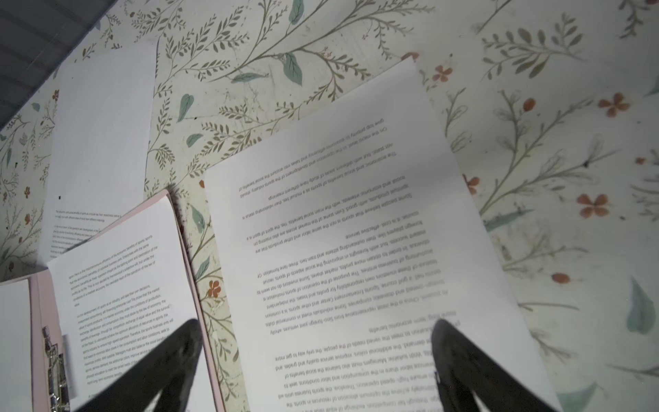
### Once the photo is flipped left to right, which side of the frame holds the pale pink folder, right or left?
Right

### In the camera view, is neither 'the gripper is left of the pale pink folder' nor 'the pale pink folder is right of the gripper' false?
No

